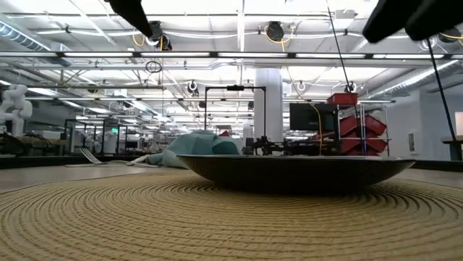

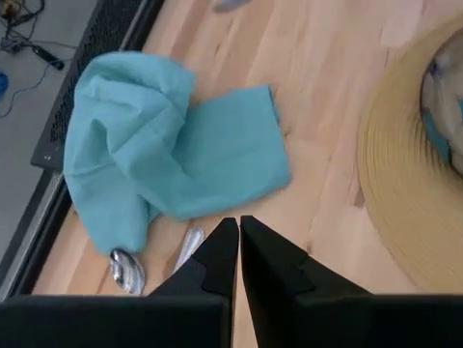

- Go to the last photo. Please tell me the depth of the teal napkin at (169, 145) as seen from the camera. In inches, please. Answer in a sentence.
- That's 14.4 in.
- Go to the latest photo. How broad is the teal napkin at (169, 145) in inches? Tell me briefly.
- roughly 11.0 in
